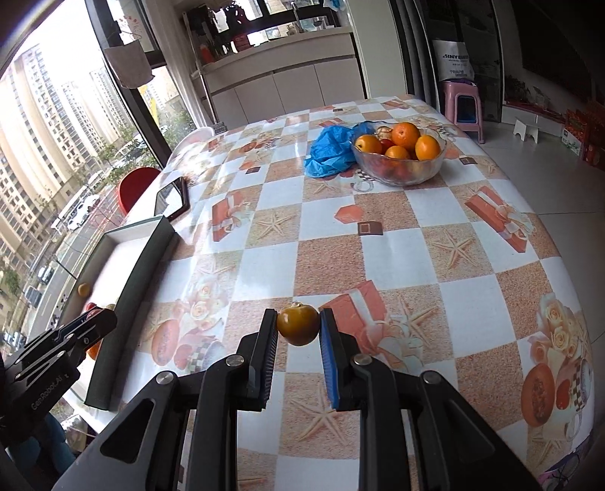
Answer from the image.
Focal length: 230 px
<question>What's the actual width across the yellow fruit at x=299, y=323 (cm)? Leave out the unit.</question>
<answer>2.0</answer>
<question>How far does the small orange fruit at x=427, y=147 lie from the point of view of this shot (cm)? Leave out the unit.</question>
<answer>21.7</answer>
